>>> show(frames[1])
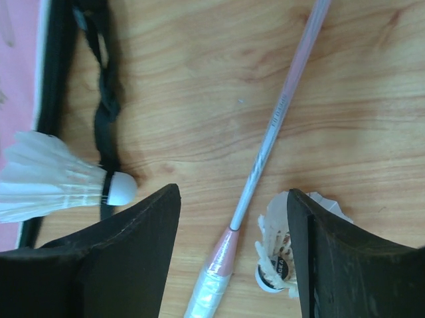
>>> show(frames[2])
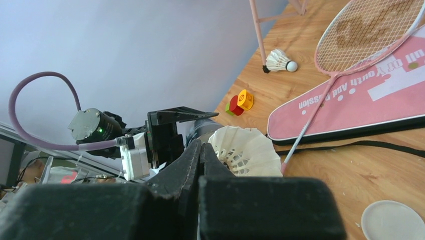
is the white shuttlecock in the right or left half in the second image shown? right
